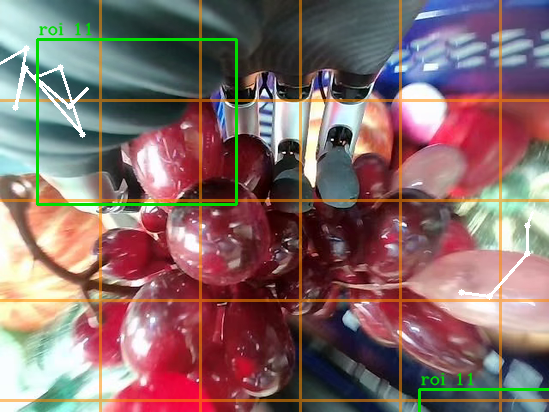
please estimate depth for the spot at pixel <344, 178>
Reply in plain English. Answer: The spot at pixel <344, 178> lies at roughly 9.5 cm from the camera.
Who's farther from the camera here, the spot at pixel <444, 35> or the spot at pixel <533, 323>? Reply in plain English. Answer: Between the spot at pixel <444, 35> and the spot at pixel <533, 323>, the more distant from the lens is the spot at pixel <444, 35>.
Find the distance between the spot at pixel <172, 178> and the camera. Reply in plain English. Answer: From the lens, the spot at pixel <172, 178> is about 7.1 cm away.
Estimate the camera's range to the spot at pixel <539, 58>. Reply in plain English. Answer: The spot at pixel <539, 58> sits 18.1 cm from the camera.
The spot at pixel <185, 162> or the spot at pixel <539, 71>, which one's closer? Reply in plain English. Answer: Of the spot at pixel <539, 71> and the spot at pixel <185, 162>, nearest the camera position is the spot at pixel <185, 162>.
